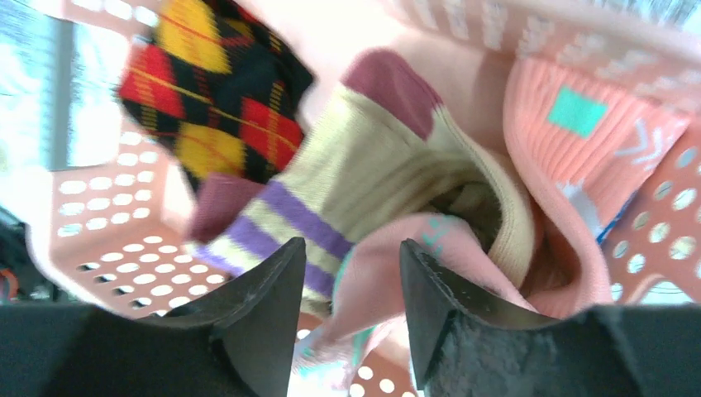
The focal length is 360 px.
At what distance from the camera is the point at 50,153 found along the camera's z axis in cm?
19.1

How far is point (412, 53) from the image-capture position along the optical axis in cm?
19.0

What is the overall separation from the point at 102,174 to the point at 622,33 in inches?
10.36

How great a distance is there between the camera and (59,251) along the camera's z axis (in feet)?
0.711

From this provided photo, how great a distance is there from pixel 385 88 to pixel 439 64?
51 mm

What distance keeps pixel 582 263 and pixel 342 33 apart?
0.164 meters

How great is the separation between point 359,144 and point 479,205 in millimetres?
67

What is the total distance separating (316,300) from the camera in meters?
0.194

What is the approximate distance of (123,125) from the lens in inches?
8.56

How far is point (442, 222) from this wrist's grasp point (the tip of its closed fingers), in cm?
4.2

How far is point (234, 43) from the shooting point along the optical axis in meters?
0.193

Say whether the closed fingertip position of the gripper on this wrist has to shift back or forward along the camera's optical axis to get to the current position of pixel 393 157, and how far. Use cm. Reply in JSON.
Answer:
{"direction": "forward", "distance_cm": 2.5}

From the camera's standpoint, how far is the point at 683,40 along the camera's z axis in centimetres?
9.1

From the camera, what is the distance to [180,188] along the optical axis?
267 mm

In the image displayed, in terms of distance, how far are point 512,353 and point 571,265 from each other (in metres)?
0.119

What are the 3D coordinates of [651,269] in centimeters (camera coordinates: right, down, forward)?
(11.2, 2.5, 13.3)

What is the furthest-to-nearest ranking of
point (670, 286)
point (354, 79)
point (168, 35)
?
1. point (168, 35)
2. point (354, 79)
3. point (670, 286)

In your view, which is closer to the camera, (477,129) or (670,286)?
(670,286)

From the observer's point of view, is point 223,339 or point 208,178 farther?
point 208,178

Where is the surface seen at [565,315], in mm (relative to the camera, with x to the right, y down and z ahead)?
(83, 44, 139)

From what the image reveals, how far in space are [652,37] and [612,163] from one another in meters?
0.078

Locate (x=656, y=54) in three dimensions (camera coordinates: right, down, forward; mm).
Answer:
(84, -41, 98)

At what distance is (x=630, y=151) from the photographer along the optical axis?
0.154 meters

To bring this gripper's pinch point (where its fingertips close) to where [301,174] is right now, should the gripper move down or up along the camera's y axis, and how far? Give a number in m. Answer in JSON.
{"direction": "up", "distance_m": 0.032}

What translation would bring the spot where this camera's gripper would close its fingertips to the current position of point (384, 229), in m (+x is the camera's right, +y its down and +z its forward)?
(0.016, -0.005, 0.022)

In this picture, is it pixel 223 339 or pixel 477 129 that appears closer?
pixel 223 339

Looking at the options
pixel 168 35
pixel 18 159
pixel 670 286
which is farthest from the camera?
pixel 18 159
